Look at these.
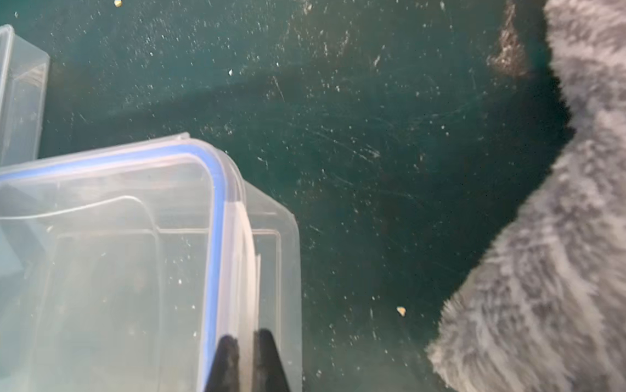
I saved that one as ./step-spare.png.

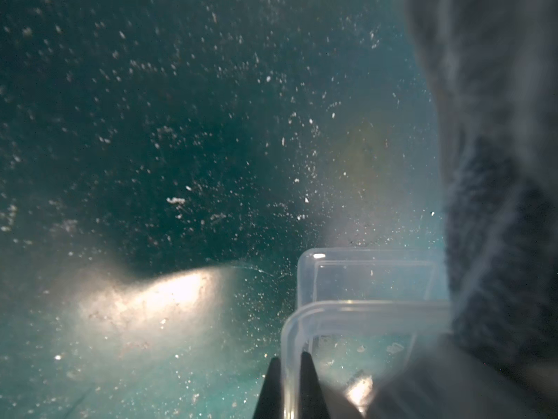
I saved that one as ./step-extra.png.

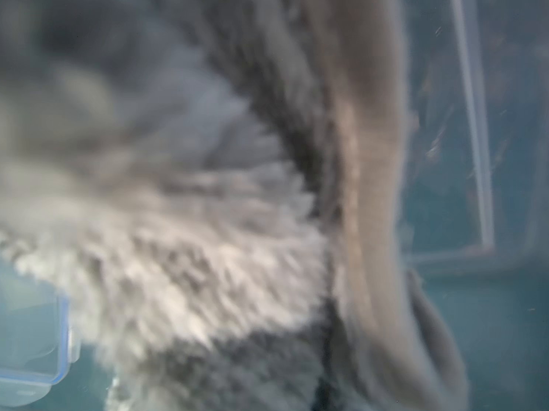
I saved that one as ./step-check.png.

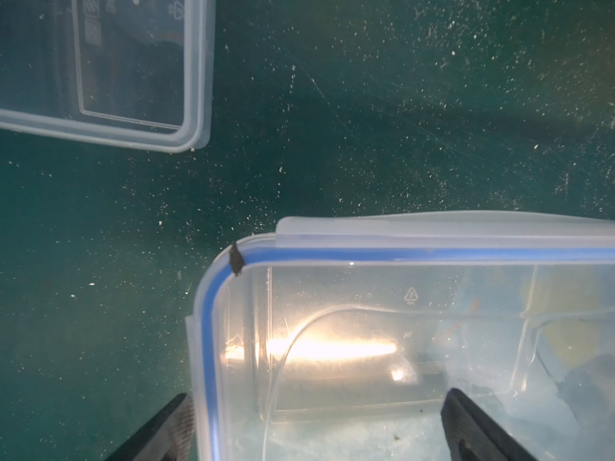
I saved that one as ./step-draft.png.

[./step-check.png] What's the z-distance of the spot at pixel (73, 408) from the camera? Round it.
The spot at pixel (73, 408) is at a depth of 11 inches.
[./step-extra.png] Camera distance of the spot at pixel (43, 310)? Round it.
The camera sees the spot at pixel (43, 310) at a depth of 4 inches.
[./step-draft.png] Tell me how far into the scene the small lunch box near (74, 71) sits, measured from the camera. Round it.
Judging by eye, the small lunch box near (74, 71) is 5 inches from the camera.
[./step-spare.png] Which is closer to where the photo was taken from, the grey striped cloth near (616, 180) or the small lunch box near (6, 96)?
The grey striped cloth near (616, 180) and the small lunch box near (6, 96) differ in depth, and the closer of them is the grey striped cloth.
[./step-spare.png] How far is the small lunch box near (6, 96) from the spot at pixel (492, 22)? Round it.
Measured in 3D, the distance from the small lunch box near (6, 96) to the spot at pixel (492, 22) is 14 inches.
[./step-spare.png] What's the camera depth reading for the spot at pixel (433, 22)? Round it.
The spot at pixel (433, 22) appears at a camera distance of 8 inches.
